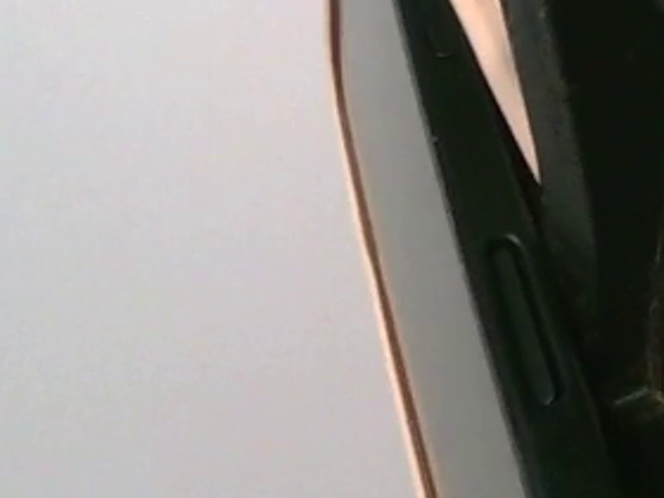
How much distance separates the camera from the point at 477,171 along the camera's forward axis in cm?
10.3

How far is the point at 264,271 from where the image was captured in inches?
14.81

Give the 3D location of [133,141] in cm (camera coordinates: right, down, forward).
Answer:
(-6.3, -3.7, 37.0)

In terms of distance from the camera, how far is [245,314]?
1.251ft

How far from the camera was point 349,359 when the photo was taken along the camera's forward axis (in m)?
0.38

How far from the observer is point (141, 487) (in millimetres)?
405

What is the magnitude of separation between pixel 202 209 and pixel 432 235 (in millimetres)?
267

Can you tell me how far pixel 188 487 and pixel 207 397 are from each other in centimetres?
3.6

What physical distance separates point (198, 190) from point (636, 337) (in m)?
0.29

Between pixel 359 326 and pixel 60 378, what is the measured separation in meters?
0.11

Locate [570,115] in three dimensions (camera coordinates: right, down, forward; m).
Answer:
(0.019, -0.010, 0.079)

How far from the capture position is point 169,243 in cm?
37.8

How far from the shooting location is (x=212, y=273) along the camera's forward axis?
37.9 centimetres

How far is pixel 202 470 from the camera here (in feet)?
1.31

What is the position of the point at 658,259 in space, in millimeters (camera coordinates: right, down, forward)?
(29, 1, 90)

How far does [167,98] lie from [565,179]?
0.958ft

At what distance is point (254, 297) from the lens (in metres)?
0.38
